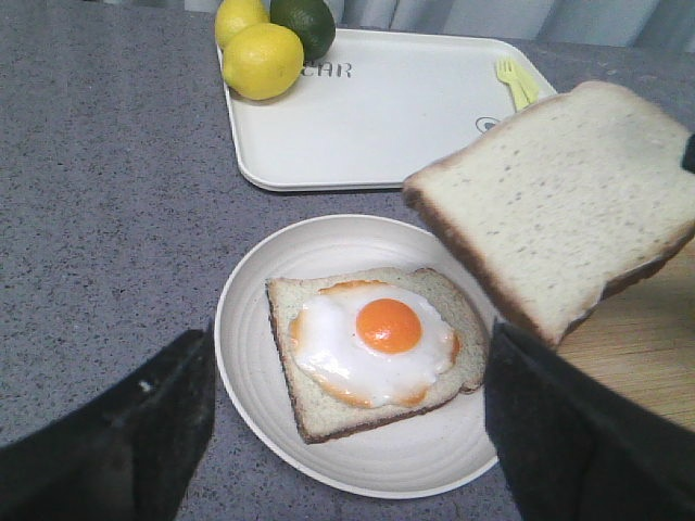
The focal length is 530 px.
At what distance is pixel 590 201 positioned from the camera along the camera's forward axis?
0.834 ft

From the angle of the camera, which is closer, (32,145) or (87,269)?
(87,269)

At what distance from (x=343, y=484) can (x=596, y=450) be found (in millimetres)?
227

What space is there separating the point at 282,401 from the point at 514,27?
0.651 metres

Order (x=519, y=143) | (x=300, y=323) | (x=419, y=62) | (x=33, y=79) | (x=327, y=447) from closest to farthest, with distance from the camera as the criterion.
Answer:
(x=519, y=143) → (x=327, y=447) → (x=300, y=323) → (x=33, y=79) → (x=419, y=62)

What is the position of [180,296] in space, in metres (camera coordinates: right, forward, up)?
(-0.110, 0.351, -0.040)

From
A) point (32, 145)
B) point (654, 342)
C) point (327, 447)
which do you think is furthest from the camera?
point (32, 145)

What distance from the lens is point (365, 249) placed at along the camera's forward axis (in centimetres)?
39.9

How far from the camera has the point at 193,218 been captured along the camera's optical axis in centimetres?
39.8

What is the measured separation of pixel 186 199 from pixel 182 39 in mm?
241

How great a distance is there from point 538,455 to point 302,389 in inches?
8.99

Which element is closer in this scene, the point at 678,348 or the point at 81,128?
the point at 678,348

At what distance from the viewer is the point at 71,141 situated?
429 mm

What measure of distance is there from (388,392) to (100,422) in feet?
0.818

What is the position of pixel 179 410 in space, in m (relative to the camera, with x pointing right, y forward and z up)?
(-0.028, 0.089, -0.029)

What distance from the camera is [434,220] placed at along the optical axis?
0.868 ft

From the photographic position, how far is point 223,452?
0.290m

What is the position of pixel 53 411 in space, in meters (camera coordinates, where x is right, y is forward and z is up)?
(-0.157, 0.286, -0.093)

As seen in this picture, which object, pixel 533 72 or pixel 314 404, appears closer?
pixel 314 404

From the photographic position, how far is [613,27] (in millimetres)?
791

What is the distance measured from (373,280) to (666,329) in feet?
0.733

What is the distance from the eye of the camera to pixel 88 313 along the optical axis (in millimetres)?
329

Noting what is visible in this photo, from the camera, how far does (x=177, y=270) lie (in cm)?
36.4
